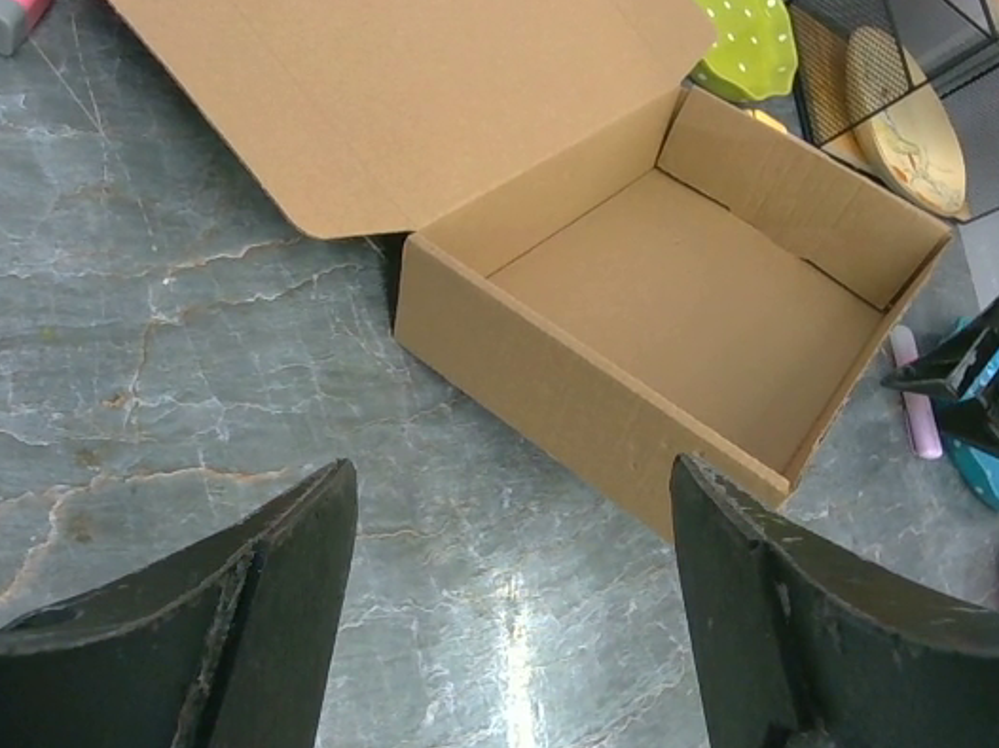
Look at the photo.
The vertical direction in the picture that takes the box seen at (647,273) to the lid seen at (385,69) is up.
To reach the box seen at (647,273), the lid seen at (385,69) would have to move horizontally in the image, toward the right.
